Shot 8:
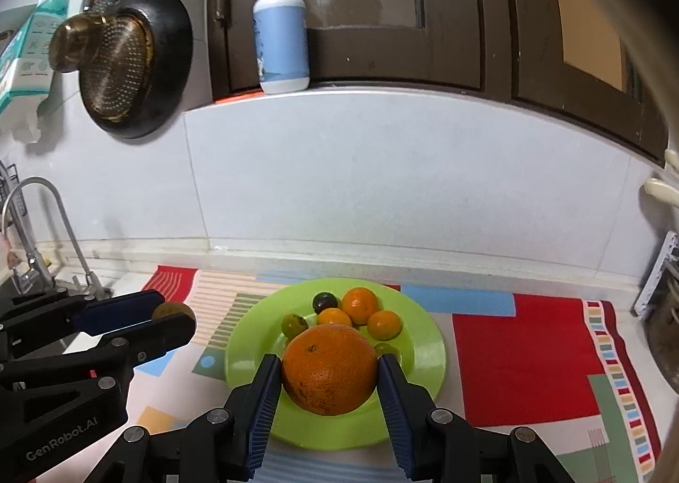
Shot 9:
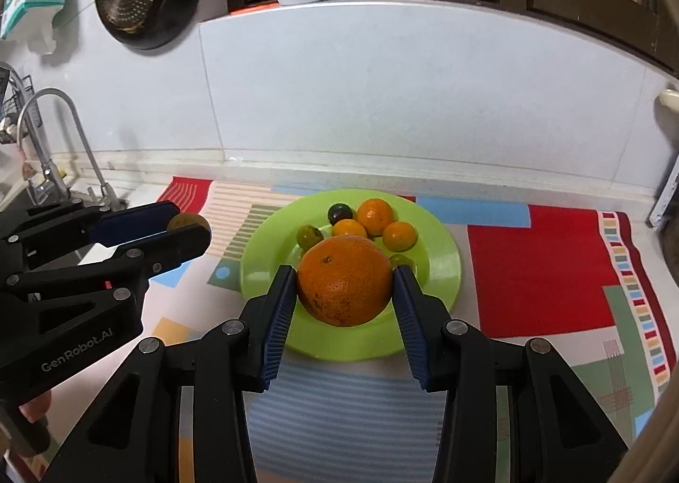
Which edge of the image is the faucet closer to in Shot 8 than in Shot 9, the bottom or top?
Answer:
Bottom.
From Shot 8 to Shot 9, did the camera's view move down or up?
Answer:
Down.
